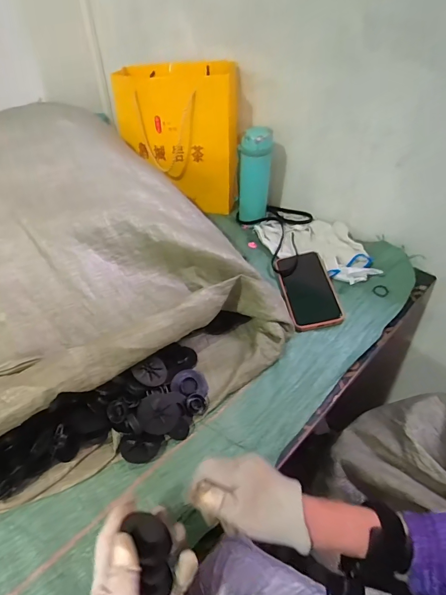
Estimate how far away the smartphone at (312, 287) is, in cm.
61.4
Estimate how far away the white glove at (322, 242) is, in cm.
67.9
